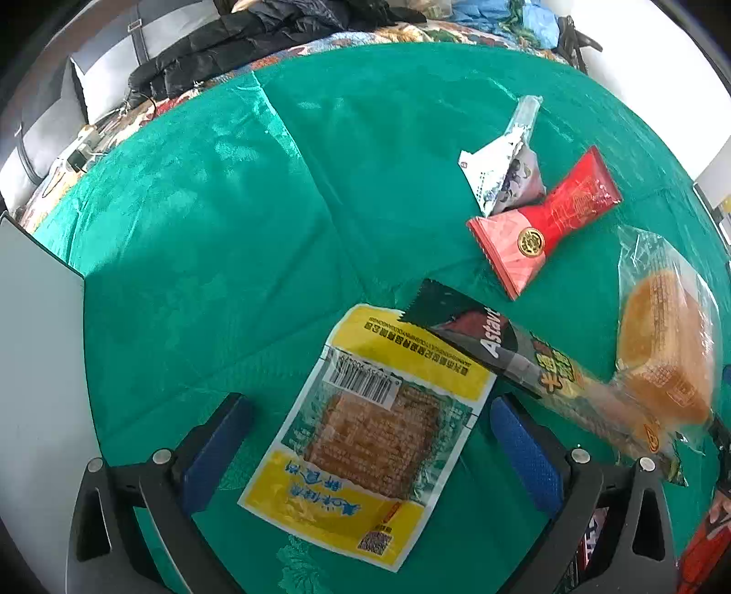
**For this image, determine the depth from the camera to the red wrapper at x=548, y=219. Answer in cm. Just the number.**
11.0

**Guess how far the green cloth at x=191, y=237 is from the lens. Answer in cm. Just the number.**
13.9

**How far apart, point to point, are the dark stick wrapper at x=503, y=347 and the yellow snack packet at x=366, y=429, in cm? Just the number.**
5.9

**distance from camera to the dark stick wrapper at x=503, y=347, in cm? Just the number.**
9.1

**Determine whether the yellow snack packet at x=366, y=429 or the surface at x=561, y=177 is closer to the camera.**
yellow snack packet at x=366, y=429

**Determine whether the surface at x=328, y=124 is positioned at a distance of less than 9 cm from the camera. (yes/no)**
no

